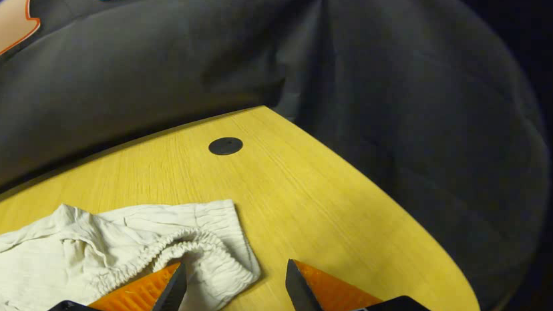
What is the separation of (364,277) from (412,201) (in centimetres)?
44.9

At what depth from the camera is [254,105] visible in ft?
1.492

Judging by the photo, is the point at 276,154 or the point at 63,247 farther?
the point at 276,154

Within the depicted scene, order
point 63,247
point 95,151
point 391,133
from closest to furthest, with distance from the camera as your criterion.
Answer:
point 63,247
point 95,151
point 391,133

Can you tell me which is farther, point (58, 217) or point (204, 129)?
point (204, 129)

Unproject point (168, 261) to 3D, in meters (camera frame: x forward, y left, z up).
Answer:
(0.125, 0.077, -0.089)

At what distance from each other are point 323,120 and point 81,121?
55.2 centimetres

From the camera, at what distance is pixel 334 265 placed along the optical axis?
0.157 metres

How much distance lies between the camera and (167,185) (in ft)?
0.792

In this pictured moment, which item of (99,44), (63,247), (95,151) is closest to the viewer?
(63,247)

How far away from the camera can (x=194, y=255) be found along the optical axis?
0.136 meters

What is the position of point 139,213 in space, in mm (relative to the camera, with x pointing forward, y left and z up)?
(187, 145, -69)

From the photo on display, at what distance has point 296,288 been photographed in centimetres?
11.1

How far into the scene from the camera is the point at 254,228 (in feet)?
0.629

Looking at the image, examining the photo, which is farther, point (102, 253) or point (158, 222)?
point (158, 222)

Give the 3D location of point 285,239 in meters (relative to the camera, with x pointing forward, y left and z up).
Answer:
(0.180, -0.011, -0.086)

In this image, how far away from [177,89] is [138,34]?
0.138m

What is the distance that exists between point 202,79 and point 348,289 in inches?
15.44

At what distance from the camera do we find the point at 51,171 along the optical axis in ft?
0.838

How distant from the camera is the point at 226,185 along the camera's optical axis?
0.802ft

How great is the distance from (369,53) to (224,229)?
20.60 inches

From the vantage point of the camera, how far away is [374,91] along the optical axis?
472 millimetres

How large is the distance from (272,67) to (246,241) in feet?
1.290
